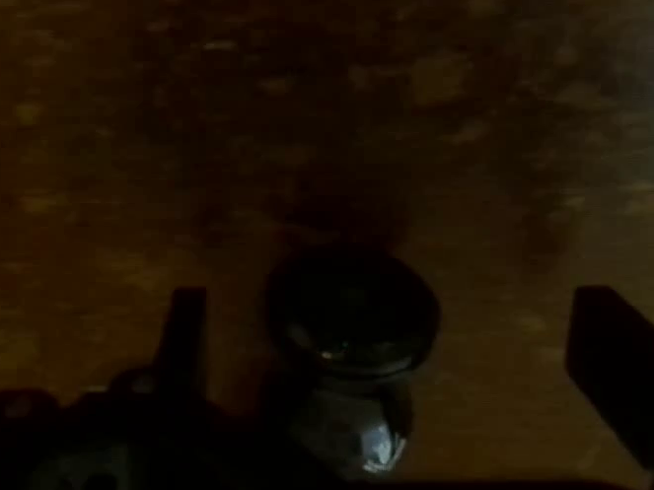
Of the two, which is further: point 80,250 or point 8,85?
point 80,250

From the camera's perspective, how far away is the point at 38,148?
14.7cm

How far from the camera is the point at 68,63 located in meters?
0.135

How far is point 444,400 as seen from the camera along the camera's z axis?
0.664 feet

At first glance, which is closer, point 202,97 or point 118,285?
point 202,97

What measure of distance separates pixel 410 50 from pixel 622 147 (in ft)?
0.164

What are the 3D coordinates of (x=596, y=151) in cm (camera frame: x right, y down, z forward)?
(5.5, -1.9, 15.4)

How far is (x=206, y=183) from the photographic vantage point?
0.155 metres

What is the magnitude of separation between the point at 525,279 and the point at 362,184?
0.048 metres

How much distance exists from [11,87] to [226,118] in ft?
0.142

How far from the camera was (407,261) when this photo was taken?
0.561ft

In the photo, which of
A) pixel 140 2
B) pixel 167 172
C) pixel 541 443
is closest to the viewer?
pixel 140 2

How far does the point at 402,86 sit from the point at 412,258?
4.4 centimetres

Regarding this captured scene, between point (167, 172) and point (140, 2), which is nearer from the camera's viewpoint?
point (140, 2)

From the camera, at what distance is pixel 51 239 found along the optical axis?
16.2 cm

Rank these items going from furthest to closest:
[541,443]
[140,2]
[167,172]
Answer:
[541,443] > [167,172] > [140,2]

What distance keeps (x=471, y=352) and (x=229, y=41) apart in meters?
0.103

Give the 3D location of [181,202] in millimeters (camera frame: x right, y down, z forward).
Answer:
(-32, -9, 158)

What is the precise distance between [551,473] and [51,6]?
0.617 ft

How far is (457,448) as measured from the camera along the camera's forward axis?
0.216m

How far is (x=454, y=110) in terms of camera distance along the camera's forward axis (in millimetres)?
147

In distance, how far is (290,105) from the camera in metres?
0.144

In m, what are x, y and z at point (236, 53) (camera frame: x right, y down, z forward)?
(-0.017, -0.037, 0.136)
